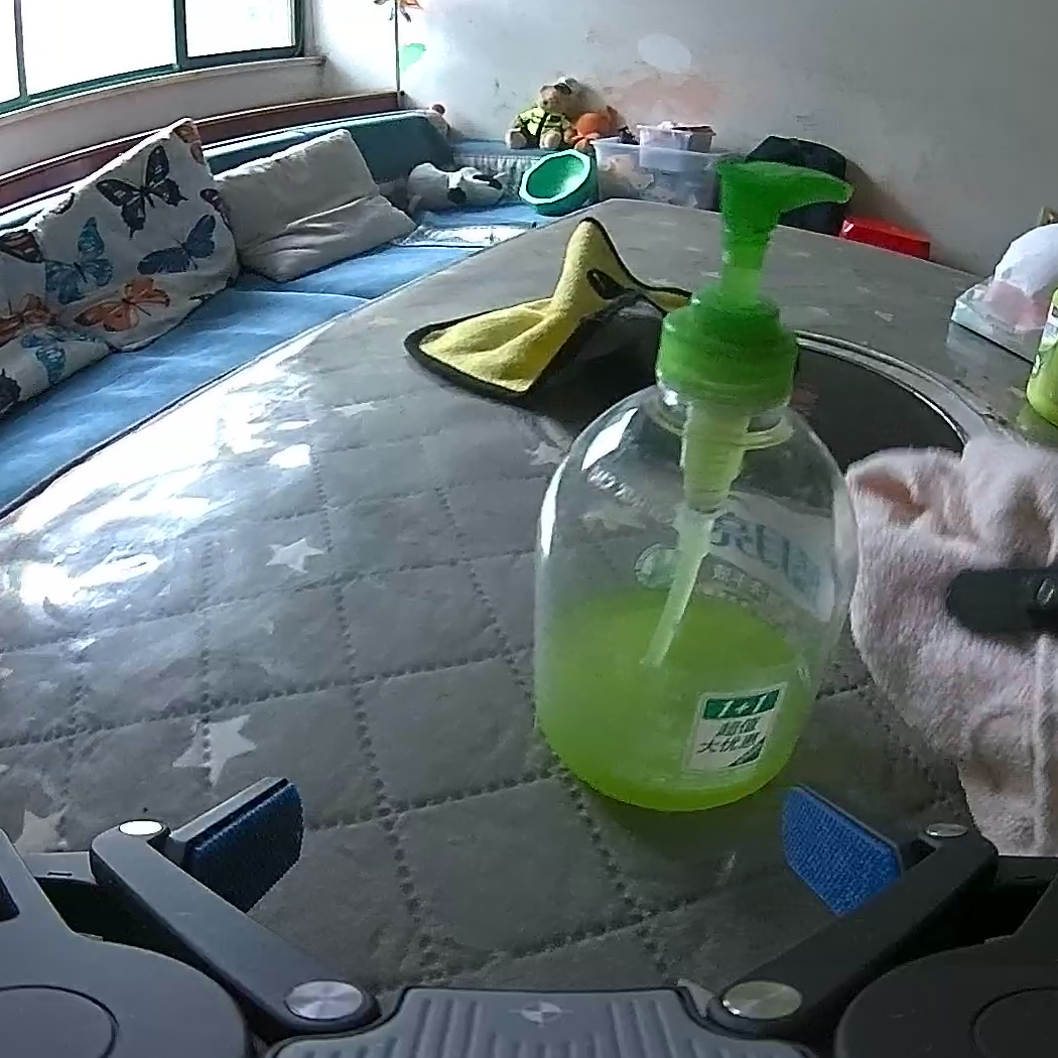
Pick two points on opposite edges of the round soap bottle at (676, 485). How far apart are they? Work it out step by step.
Actual span ≈ 7.1 cm
Edge pixels: (551, 483), (845, 489)
Span in the image = √((845 - 551)² + (489 - 483)²) = 294 px
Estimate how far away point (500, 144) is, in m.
2.422
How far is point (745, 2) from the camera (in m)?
1.809
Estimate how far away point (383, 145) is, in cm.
221.4
